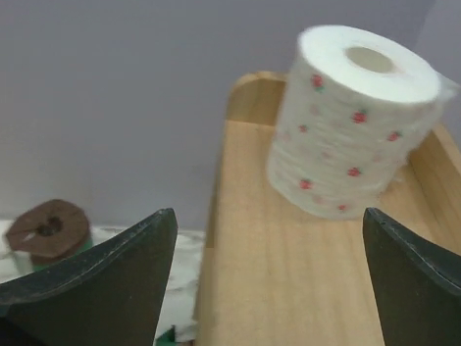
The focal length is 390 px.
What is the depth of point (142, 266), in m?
0.114
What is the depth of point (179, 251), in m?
0.752
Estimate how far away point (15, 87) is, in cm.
54.8
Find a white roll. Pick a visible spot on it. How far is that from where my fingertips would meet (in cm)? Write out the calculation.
Where the fingertips would meet: pixel (267, 218), depth ~ 14.9 cm
White roll: pixel (364, 99), depth ~ 24.1 cm
Forward = object depth - fingertip depth = 24.1 - 14.9 = 9.2 cm
Right of the fingertips ~ 5.7 cm
Down from the fingertips ~ -6.2 cm
Straight-line distance = sqrt(forward**2 + right**2 + down**2) = sqrt(9.2**2 + 5.7**2 + (-6.2)**2) = 12.5 cm
